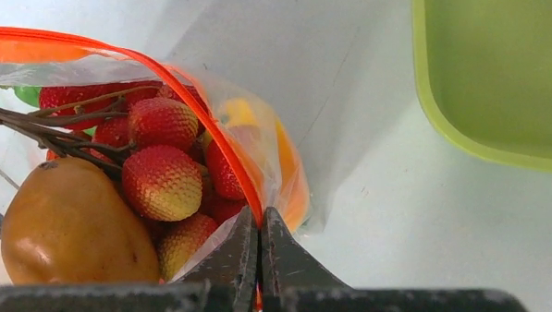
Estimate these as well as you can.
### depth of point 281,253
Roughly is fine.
approx. 94 mm

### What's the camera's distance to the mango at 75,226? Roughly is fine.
approx. 153 mm

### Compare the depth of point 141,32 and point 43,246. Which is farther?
point 141,32

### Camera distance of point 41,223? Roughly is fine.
approx. 150 mm

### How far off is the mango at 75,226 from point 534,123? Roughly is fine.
approx. 342 mm

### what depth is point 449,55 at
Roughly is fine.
approx. 348 mm

